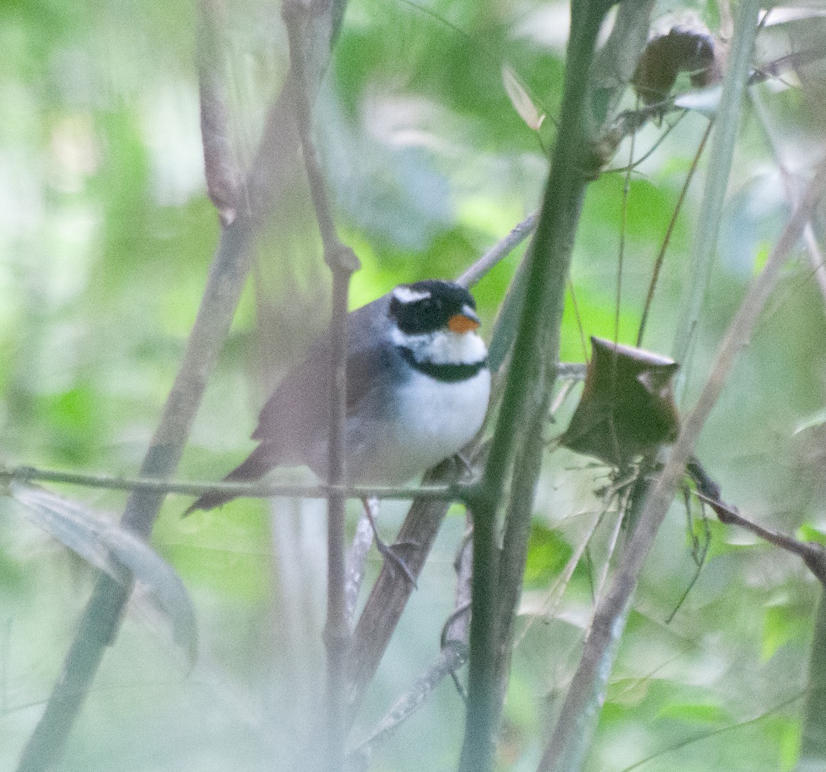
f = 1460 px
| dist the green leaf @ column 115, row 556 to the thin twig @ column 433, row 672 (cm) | 20.1 |
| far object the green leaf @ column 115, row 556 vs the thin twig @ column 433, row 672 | thin twig |
